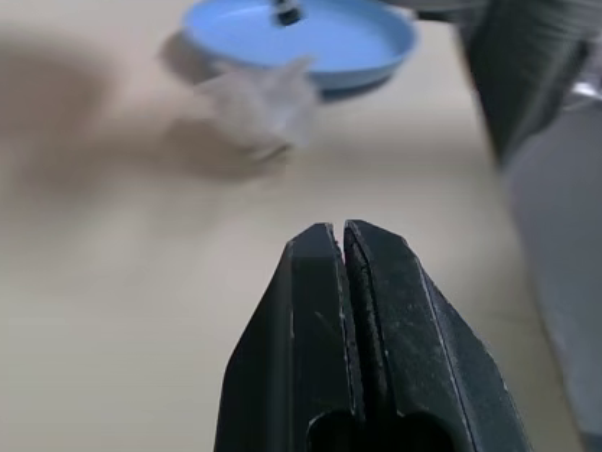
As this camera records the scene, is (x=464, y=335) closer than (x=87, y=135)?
Yes

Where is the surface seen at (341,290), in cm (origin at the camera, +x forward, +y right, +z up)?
(7.3, 0.5, -0.8)

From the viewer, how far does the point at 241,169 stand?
1.091ft

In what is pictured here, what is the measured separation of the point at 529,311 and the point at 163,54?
33.1 cm

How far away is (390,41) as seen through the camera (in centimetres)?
48.4

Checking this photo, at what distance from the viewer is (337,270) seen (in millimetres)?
77

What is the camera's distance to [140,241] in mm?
276

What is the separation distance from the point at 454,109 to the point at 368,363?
1.268ft

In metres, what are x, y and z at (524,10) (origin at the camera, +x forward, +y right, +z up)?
(0.850, 0.339, 0.327)

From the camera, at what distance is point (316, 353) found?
0.064m

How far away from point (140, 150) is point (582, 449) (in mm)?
266

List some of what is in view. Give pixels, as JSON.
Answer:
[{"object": "blue plate", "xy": [301, 36]}, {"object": "small crumpled clear scrap", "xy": [259, 106]}]

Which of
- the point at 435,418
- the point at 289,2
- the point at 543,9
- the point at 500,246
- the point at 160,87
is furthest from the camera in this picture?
the point at 543,9

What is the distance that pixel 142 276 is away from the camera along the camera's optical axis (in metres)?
0.258

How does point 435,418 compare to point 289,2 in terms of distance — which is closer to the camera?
point 435,418

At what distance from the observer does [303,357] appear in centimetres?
6.4

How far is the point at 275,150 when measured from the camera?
34.0cm

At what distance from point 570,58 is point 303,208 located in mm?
729
